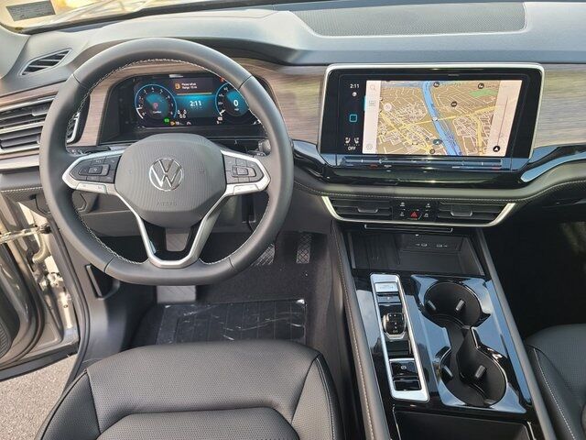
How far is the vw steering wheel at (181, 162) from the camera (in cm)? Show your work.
Endpoints: (38, 161), (293, 161)
Physical span ≈ 38.4 cm
Apparent span = 293 - 38 = 255 px
Focal length ≈ 420 px
Depth = focal length × physical span / apparent span = 420 × 38.4 / 255 = 63.2 cm
